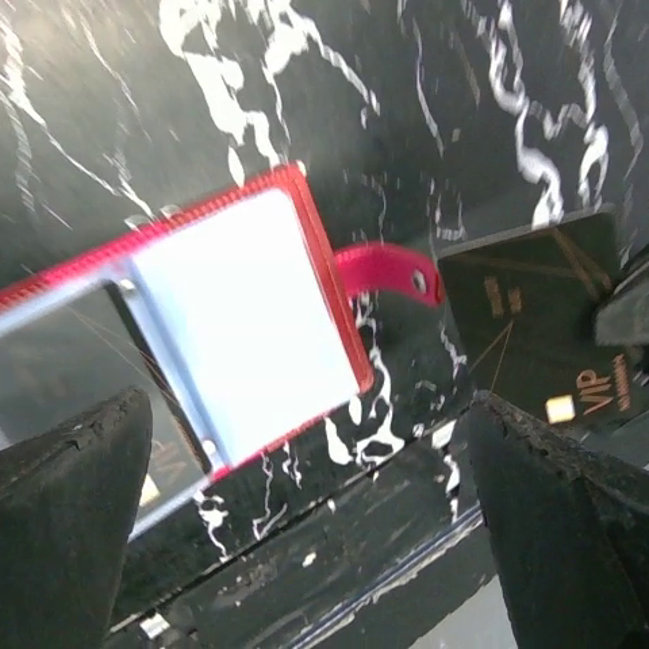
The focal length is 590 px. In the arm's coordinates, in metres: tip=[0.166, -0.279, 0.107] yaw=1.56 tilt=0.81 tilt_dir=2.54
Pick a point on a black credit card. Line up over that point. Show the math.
Black credit card: pixel (527, 280)
Spot straight below the gripper: (201, 334)
Gap right in the picture ≈ 0.082 m
Gap up in the picture ≈ 0.025 m
Picture right, in the arm's axes = (cos(yaw), sin(yaw)) = (cos(1.56), sin(1.56)) = (0.011, 1.000)
Picture up, in the arm's axes = (-sin(yaw), cos(yaw)) = (-1.000, 0.011)
Move = gap right × picture right + gap up × picture up = 0.082 × (0.011, 1.000) + 0.025 × (-1.000, 0.011) = (-0.024, 0.082) m
New position = tip + move = (0.166, -0.279) + (-0.024, 0.082) = (0.142, -0.197) m
Distance to move = √((-0.024)² + 0.082²) = 0.085 m
Already lined up (within 0.02 m)? 0.085 ≥ 0.02, so no
